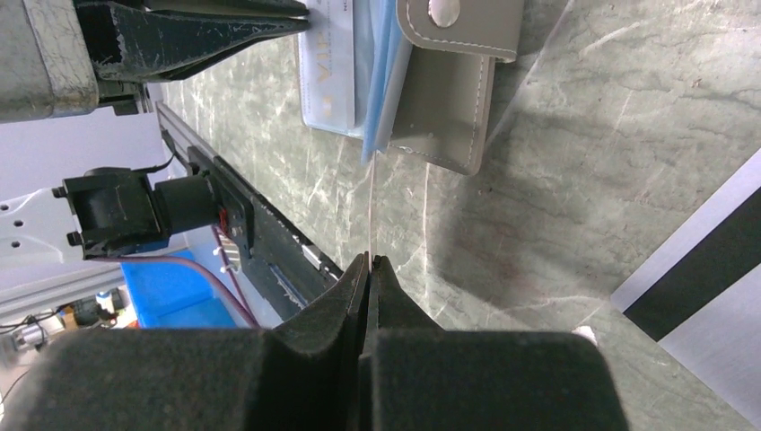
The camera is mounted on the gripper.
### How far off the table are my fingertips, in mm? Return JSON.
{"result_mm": 54}

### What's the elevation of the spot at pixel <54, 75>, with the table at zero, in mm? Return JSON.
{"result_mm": 131}

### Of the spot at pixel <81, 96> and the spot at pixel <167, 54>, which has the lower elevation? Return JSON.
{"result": "spot at pixel <167, 54>"}

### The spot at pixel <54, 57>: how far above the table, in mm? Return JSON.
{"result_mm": 130}

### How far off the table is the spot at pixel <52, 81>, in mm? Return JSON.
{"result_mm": 132}

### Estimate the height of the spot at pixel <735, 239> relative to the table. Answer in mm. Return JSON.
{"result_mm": 0}

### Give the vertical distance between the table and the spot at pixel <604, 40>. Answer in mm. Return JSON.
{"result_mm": 0}

